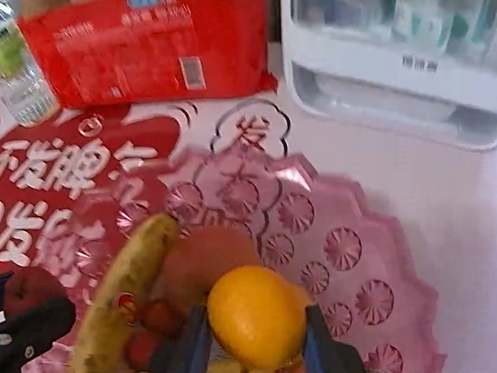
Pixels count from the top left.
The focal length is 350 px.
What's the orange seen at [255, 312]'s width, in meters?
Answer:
0.029
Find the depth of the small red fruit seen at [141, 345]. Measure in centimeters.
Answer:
21.5
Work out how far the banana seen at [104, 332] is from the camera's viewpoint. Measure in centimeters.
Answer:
20.1
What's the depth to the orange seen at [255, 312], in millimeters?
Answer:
103
